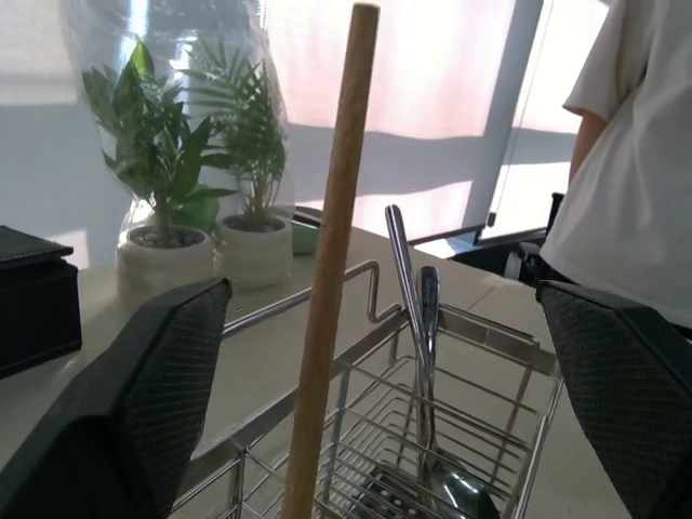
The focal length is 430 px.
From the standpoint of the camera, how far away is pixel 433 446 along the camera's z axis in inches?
8.76

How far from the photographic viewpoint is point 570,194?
84.4 centimetres

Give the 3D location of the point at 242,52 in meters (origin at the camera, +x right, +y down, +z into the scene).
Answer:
(-0.118, -0.237, 0.481)

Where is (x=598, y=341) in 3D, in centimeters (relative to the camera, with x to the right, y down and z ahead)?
(4.6, 1.5, 7.7)

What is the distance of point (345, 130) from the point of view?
8.5 cm

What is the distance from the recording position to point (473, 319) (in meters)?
0.219

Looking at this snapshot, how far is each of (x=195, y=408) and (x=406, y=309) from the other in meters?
0.158

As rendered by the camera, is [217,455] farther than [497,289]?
No

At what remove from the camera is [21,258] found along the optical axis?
328 millimetres

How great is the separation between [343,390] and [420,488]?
0.058 metres

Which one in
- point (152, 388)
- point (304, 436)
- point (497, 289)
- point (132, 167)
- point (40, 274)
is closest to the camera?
point (152, 388)

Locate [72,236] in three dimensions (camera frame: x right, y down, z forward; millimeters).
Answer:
(-439, -40, 679)

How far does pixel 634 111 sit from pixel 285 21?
701mm

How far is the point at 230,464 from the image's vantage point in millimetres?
132

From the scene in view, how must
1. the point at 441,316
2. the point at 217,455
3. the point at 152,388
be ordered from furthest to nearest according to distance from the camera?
the point at 441,316, the point at 217,455, the point at 152,388

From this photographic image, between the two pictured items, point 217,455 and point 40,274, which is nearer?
point 217,455

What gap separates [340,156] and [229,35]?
46.6 centimetres

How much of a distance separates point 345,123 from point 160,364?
56 mm

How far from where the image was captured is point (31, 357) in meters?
0.349

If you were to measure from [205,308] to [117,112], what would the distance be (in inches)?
16.55

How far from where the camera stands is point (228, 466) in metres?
0.131

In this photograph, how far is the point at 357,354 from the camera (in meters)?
0.187
